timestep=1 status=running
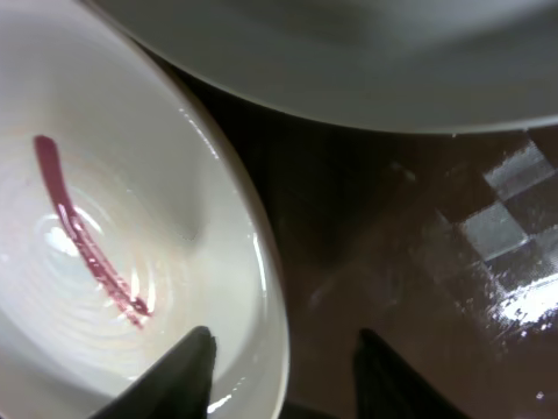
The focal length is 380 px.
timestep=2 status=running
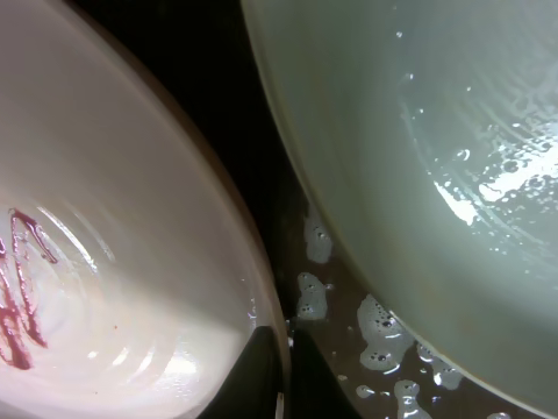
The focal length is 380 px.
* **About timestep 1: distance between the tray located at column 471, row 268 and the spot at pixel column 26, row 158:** 147 millimetres
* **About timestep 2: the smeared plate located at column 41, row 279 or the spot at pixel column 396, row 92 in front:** the spot at pixel column 396, row 92
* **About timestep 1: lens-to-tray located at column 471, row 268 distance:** 102 millimetres
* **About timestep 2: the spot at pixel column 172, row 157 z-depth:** 80 millimetres
